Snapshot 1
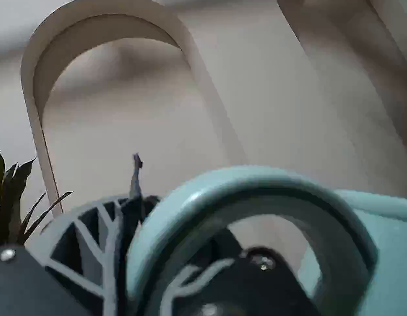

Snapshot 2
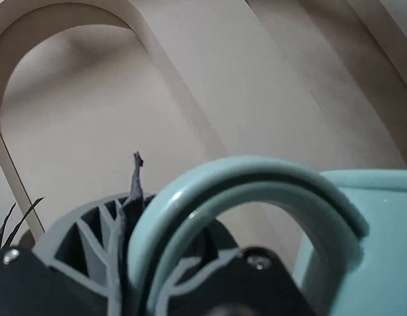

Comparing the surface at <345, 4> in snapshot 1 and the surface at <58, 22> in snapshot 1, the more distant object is the surface at <345, 4> in snapshot 1.
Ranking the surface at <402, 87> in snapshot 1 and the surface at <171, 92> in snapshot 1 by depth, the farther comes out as the surface at <402, 87> in snapshot 1.
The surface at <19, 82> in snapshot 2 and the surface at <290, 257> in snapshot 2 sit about 1.42 meters from each other.
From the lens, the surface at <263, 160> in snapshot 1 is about 1.39 meters away.
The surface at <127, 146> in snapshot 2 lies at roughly 1.42 meters from the camera.
